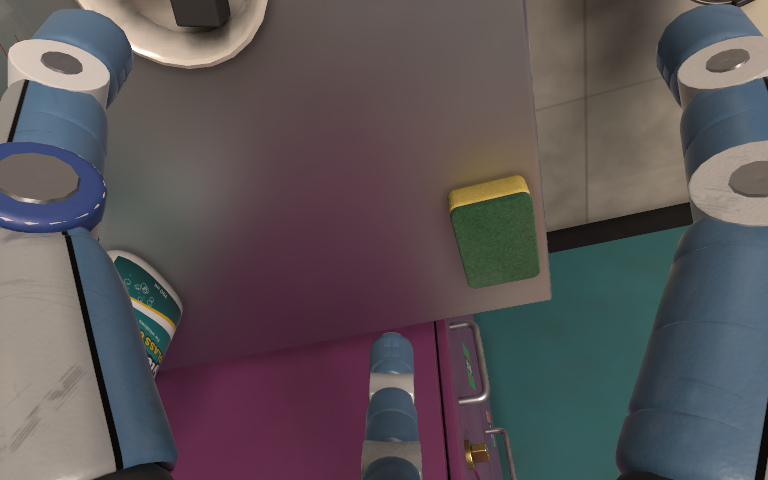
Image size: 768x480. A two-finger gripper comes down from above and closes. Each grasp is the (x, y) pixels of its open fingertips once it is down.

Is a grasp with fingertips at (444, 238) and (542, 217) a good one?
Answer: Yes

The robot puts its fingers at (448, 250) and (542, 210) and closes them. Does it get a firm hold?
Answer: Yes

